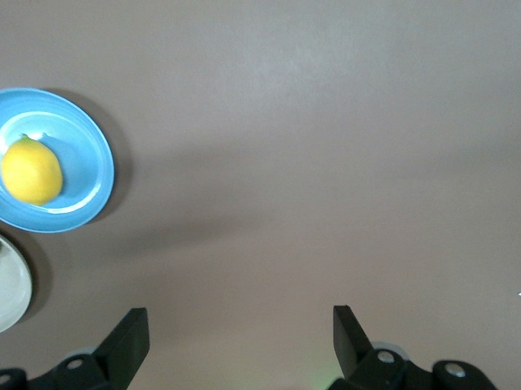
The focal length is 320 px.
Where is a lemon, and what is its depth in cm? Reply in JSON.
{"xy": [31, 171], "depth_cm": 38.9}
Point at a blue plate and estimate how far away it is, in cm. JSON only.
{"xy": [41, 114], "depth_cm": 42.1}
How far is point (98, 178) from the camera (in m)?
0.448
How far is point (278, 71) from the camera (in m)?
0.439
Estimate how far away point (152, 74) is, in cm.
42.6
